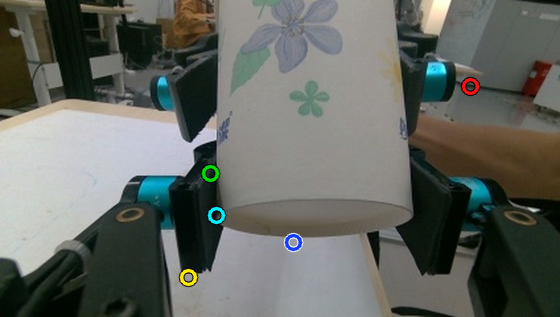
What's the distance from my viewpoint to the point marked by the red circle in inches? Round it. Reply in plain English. Measured from the camera, the point marked by the red circle is 190 in away.
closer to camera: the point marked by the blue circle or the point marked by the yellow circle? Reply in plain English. Measured from the camera, the closer of the point marked by the blue circle and the point marked by the yellow circle is the point marked by the yellow circle.
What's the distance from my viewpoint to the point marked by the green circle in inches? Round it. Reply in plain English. In this image, the depth of the point marked by the green circle is roughly 3 in.
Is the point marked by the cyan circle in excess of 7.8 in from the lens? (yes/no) no
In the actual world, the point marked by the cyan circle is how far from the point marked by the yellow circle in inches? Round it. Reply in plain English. In the real scene, the point marked by the cyan circle and the point marked by the yellow circle are separated by 7 in, point to point.
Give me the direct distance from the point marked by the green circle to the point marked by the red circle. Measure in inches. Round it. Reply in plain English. In the real scene, the point marked by the green circle and the point marked by the red circle are separated by 233 in, point to point.
